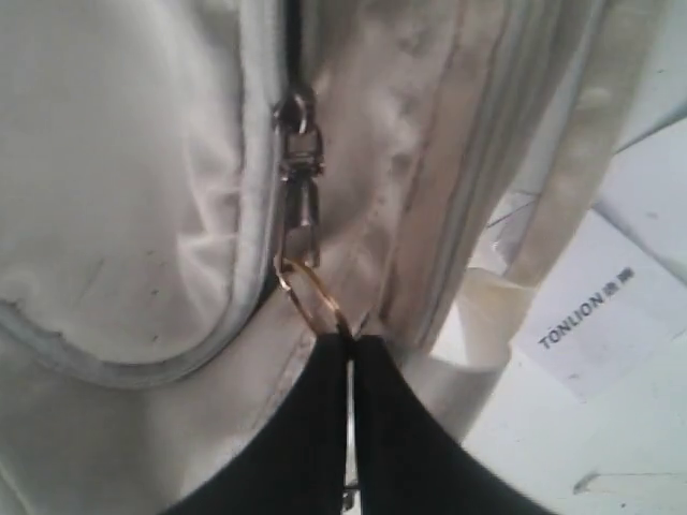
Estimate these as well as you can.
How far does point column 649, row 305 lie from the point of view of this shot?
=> 215 mm
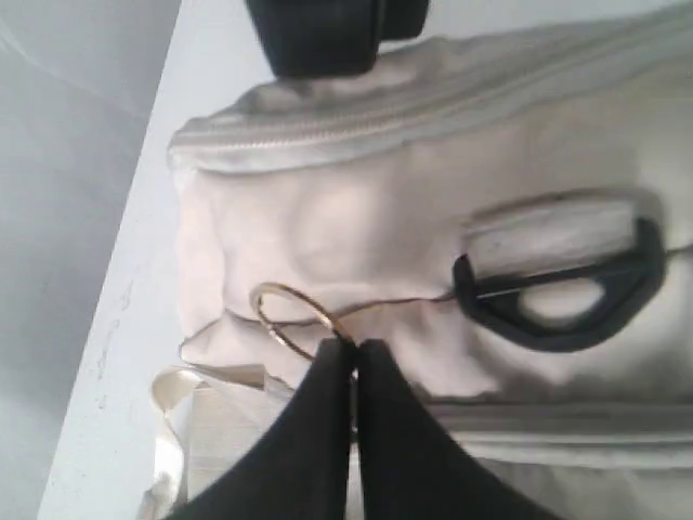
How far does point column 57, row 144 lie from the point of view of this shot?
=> 453 mm
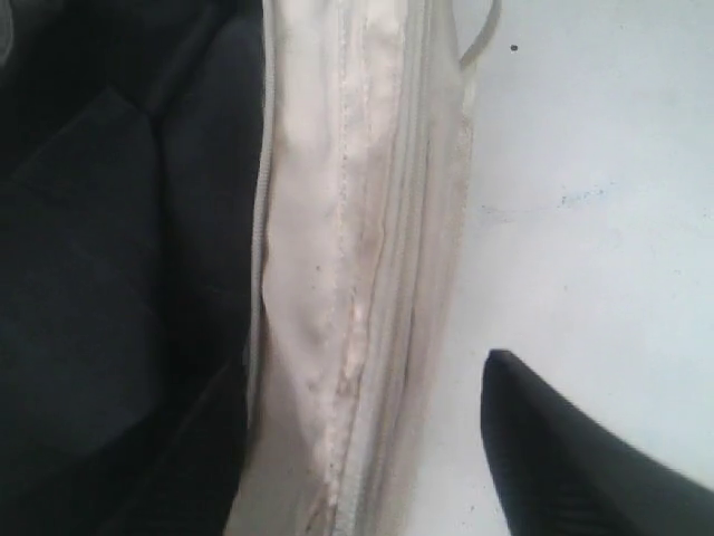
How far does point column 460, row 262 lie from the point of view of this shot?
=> 260 mm
